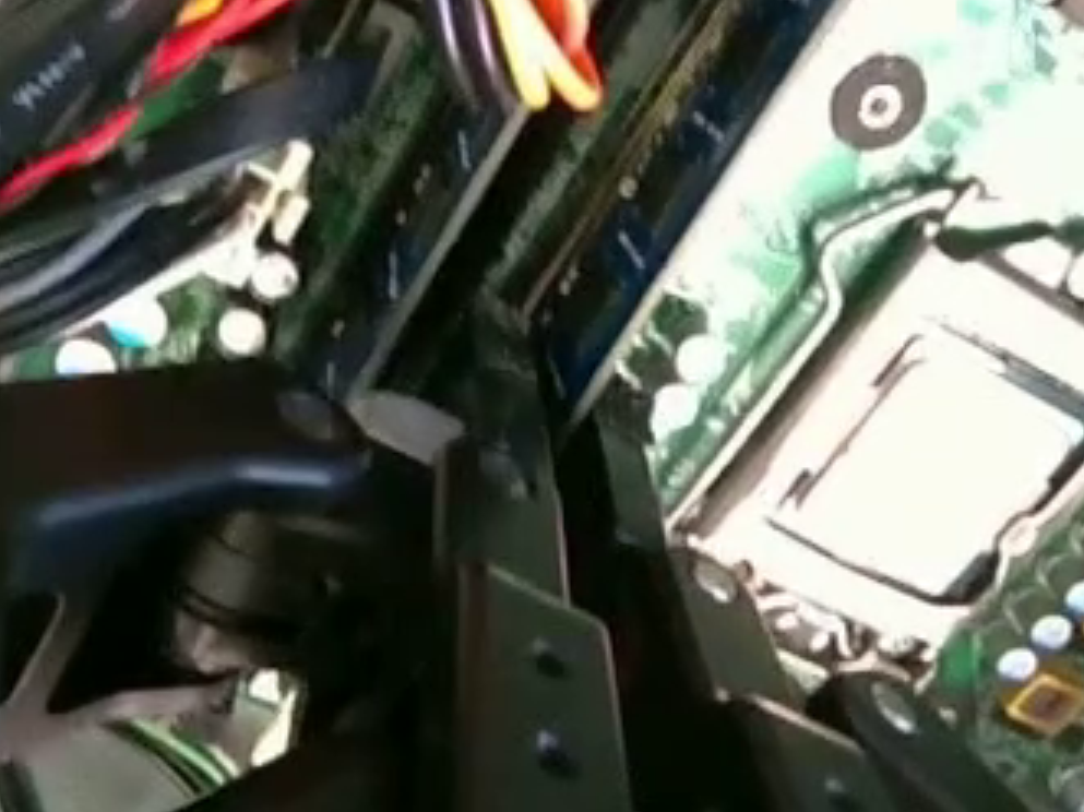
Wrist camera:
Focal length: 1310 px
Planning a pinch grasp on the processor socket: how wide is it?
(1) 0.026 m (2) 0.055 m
2
